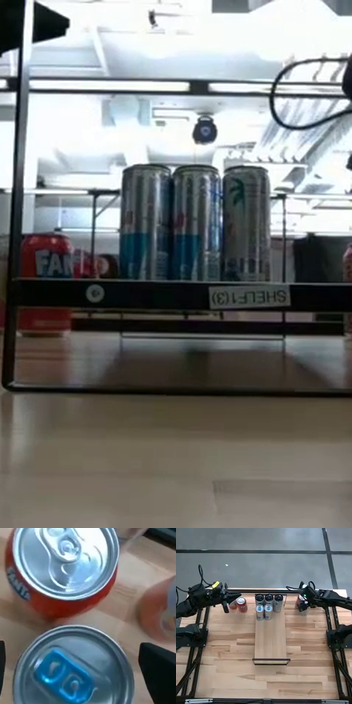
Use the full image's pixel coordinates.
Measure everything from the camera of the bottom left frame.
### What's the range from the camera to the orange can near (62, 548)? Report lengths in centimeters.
Roughly 11.2 cm.

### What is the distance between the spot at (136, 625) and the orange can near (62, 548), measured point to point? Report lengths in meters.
It's about 0.162 m.

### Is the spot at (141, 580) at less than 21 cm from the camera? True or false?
false

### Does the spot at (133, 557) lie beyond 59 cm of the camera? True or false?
false

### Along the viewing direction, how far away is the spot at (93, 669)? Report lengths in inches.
Estimated at 4.1 in.

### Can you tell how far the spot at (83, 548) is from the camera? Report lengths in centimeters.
Looks like 11.7 cm.

